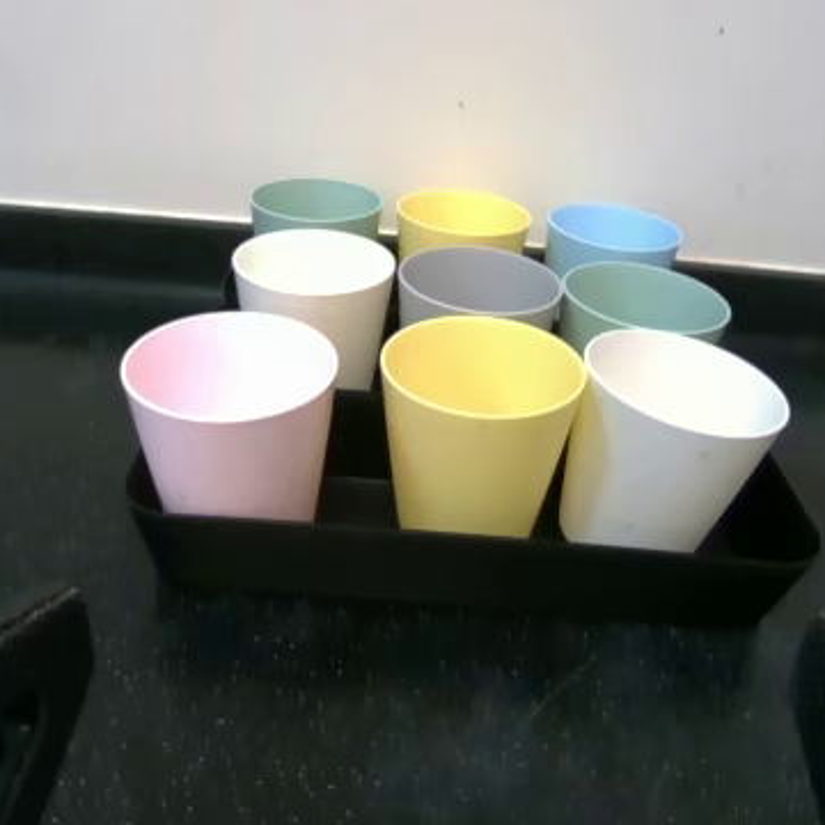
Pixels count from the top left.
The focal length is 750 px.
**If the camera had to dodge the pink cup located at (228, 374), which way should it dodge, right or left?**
right

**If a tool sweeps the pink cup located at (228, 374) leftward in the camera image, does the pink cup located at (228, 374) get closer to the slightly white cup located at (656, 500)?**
no

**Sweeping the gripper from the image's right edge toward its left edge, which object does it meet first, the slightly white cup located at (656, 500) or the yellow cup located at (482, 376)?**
the slightly white cup

